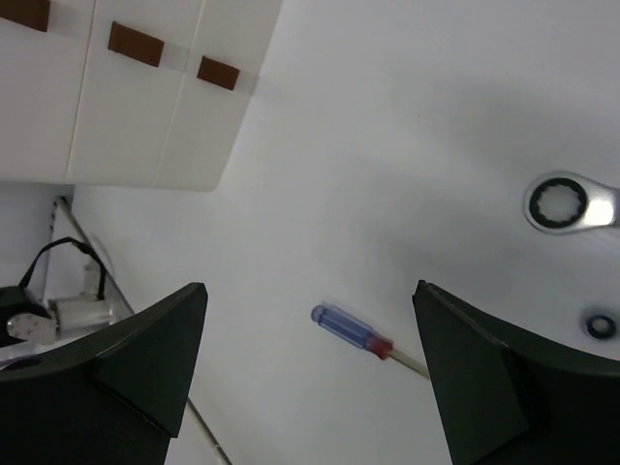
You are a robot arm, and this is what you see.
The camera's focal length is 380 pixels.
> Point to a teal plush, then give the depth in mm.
Not found
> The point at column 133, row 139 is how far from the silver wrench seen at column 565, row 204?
332 millimeters
